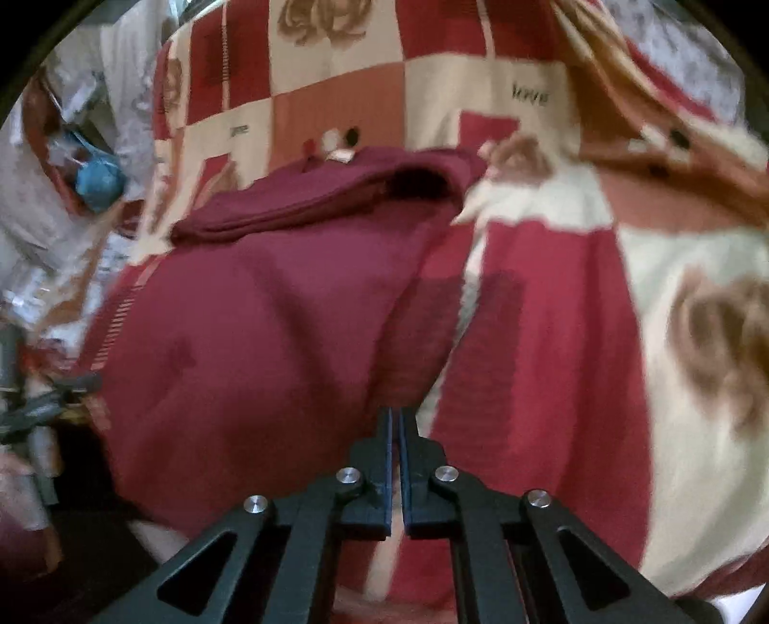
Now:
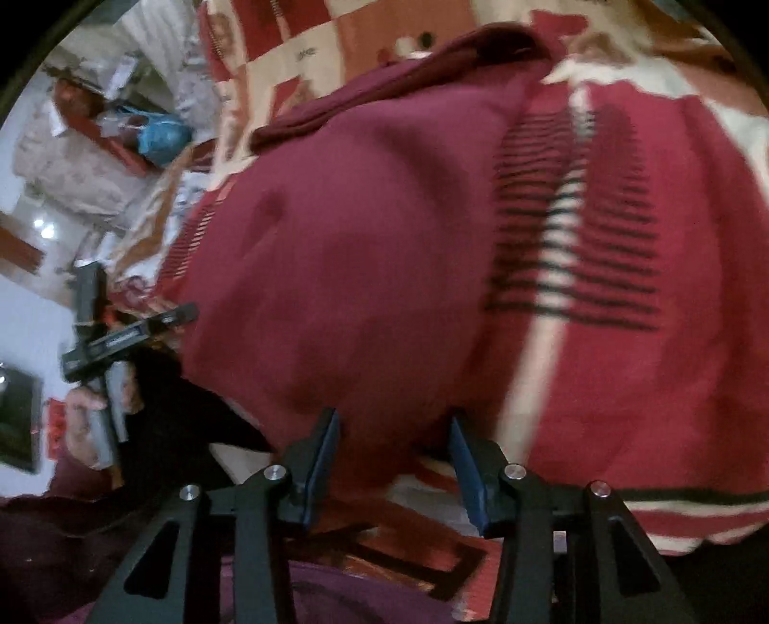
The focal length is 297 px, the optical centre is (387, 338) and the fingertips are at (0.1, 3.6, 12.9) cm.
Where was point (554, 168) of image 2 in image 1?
[433, 358]
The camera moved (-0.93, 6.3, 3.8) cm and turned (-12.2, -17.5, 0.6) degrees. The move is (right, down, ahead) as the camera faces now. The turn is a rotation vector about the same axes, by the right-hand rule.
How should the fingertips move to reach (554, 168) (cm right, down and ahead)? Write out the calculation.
Match in image 1: (433, 358)
Lens distortion: too large to triangulate
Estimated depth ≈ 11.4 cm
Right of the camera ≈ 8.4 cm
Down from the camera ≈ -8.6 cm
Offset = (right, down, depth) - fingertips = (8.4, -8.6, 11.4) - (0.1, 3.6, 12.9) = (8.3, -12.2, -1.5) cm
Is that point where the fingertips would close? no
